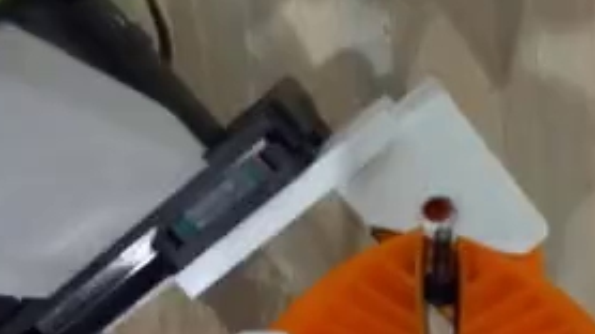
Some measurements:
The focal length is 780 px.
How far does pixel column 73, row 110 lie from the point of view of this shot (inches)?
6.4 in.
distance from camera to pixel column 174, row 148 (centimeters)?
Close to 19.7 cm.
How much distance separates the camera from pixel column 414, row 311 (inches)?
5.7 in or so.
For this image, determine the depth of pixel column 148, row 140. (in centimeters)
Maybe 18.6 cm.
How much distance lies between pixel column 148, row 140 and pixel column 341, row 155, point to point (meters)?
~0.046 m
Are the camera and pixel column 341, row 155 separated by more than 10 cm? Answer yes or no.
yes
